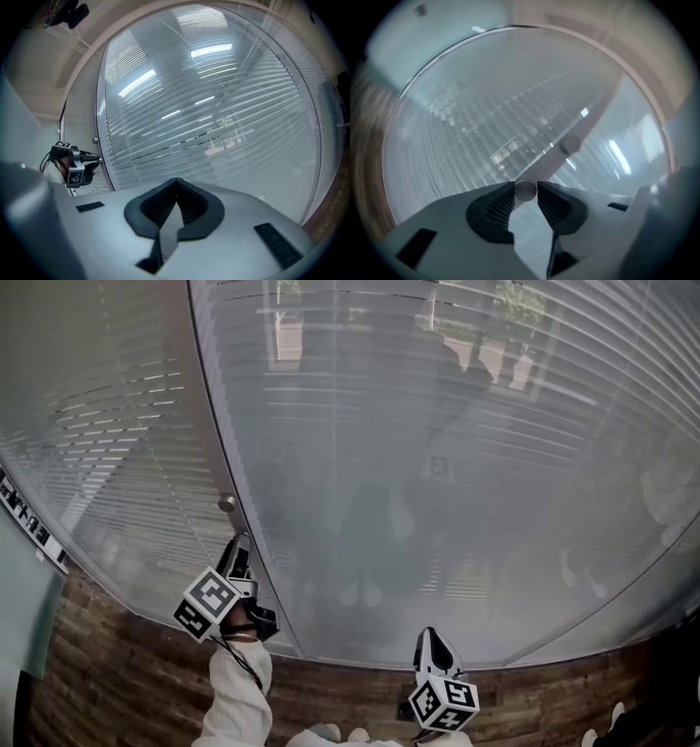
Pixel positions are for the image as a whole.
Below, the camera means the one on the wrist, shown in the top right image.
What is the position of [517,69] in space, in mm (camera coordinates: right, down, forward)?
(-29, -249, 238)

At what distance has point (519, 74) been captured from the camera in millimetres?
230

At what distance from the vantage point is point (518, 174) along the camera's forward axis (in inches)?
6.08

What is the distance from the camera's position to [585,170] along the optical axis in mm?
154

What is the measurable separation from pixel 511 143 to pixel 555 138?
95mm

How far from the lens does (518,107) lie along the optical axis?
0.193 meters

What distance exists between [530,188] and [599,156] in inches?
7.40

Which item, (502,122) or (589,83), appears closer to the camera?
(502,122)

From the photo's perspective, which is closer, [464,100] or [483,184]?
[483,184]

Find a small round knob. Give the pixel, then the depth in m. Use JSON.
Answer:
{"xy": [525, 190], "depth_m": 0.106}

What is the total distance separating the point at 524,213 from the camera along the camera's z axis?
13.2 centimetres

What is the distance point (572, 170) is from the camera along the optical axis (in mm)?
155

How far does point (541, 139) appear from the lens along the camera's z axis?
0.172 meters

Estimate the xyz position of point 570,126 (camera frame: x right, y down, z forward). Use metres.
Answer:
(0.106, -0.033, 0.180)

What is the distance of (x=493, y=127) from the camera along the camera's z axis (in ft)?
0.587

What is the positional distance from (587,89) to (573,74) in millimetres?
87

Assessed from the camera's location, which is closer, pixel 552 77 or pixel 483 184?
pixel 483 184

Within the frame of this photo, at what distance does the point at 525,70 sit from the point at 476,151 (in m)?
0.298
